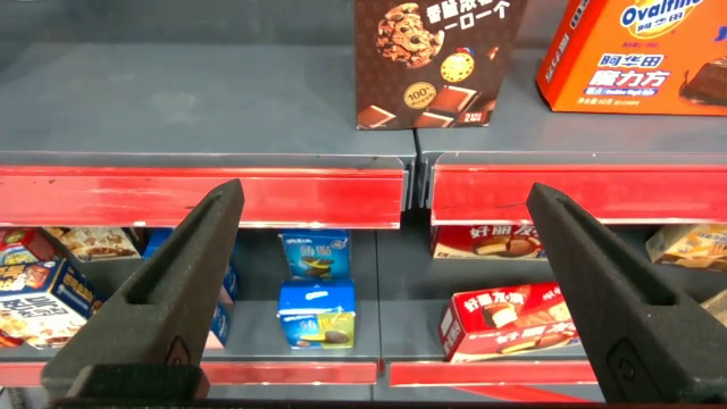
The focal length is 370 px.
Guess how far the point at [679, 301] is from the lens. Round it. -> About 0.08m
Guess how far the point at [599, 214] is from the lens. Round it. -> About 0.23m
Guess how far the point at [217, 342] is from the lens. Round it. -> About 0.50m
